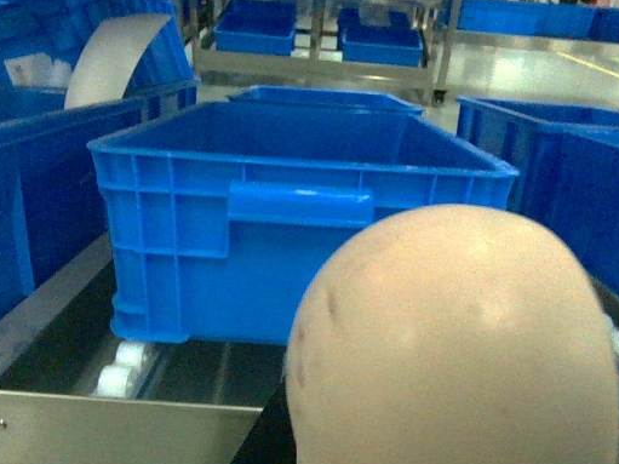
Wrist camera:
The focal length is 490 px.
Prompt: how far the pale curved sheet at (114, 61) from the spot at (259, 230)
Response: 48.1 centimetres

Prompt: Find the depth of the pale beige tray at (453, 377).
Response: 6.8 centimetres

Prompt: The pale curved sheet at (114, 61): less than 200 centimetres from camera? (yes/no)
Response: Yes

Prompt: Next: the spot at (259, 230) or the spot at (504, 152), which is closer to the camera?
Response: The spot at (259, 230)

Prompt: Please report how much more distance separates the camera from the spot at (338, 199) than from the spot at (466, 280).
Response: 26.7 centimetres

Prompt: What is the depth value of the spot at (326, 314)?
Response: 8.2 centimetres

Prompt: I want to know how far the spot at (321, 230) is from the camera.
Response: 35.7 centimetres

Prompt: Distance from camera to the spot at (293, 456): does it exceed 3 centimetres? (yes/no)
Response: Yes

